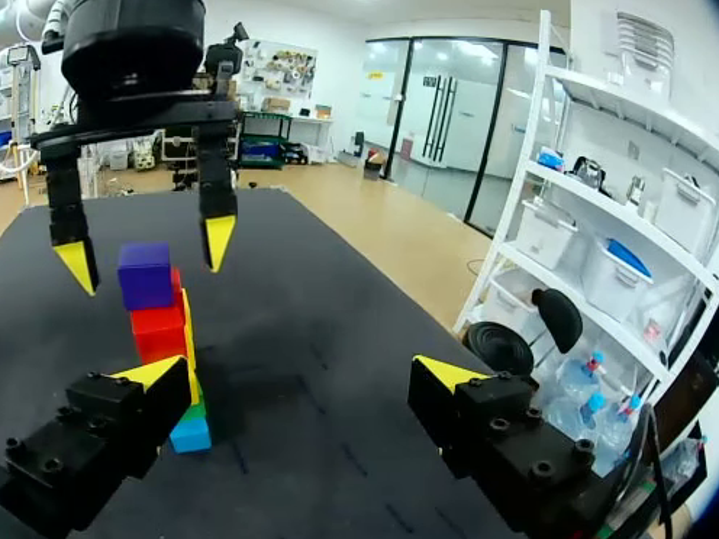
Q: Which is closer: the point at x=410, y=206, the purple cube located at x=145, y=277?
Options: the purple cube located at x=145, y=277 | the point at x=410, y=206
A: the purple cube located at x=145, y=277
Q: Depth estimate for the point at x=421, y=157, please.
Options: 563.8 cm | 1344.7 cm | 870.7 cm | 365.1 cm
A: 365.1 cm
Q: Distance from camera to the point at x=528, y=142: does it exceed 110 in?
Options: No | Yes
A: No
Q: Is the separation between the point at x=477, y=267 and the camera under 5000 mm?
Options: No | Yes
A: Yes
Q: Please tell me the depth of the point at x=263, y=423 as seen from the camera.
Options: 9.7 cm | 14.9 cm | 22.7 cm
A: 22.7 cm
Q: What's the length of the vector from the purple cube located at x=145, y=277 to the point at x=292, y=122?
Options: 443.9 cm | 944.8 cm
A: 443.9 cm
